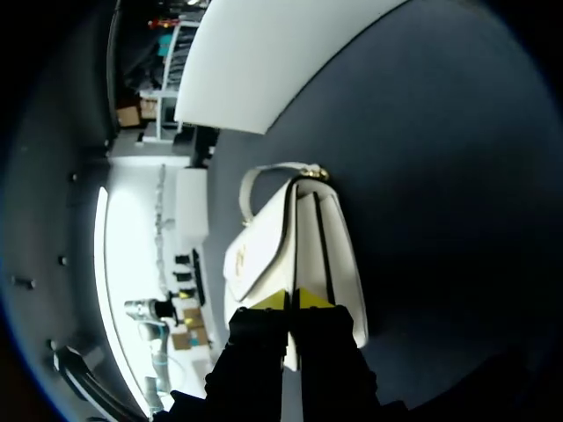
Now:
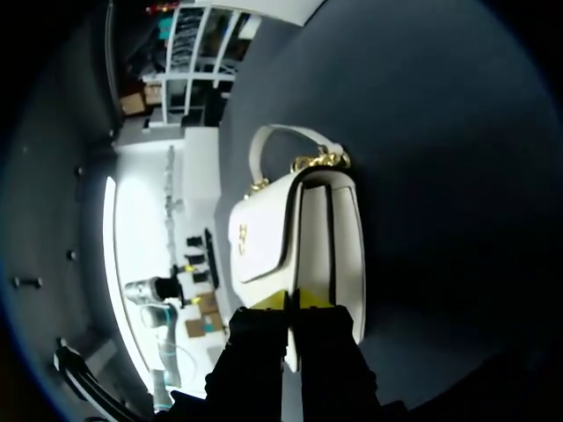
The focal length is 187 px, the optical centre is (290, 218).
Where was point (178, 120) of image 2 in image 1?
[171, 136]
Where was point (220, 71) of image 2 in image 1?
hidden
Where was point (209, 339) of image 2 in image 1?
[195, 352]
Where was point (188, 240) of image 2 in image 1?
[176, 258]
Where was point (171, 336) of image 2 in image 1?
[164, 348]
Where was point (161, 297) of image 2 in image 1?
[158, 317]
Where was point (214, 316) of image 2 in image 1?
[199, 331]
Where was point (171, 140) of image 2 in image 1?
[164, 157]
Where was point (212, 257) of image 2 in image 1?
[199, 275]
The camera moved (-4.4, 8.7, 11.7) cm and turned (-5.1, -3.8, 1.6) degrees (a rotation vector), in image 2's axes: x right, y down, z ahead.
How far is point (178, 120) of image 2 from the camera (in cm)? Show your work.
Same point in image 1: (171, 136)
Lens distortion: too large to triangulate
Depth ≈ 269.8 cm
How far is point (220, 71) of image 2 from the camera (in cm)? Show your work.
Same point in image 1: hidden, so can't triangulate
Depth ≈ 202.1 cm
